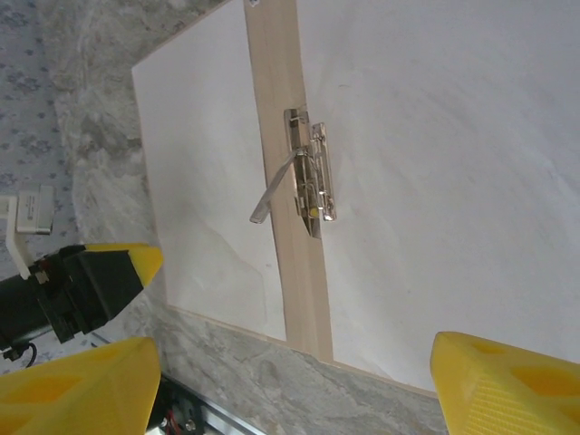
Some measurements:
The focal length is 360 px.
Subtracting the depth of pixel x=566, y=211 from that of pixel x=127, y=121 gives 294 mm.
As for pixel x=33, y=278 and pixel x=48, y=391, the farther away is pixel x=33, y=278.
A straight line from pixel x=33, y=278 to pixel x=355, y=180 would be 261 mm long.
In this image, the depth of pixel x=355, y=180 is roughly 244 mm.
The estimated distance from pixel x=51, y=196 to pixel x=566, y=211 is 359 mm.
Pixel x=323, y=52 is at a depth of 244 mm.
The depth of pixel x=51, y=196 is 296 mm.
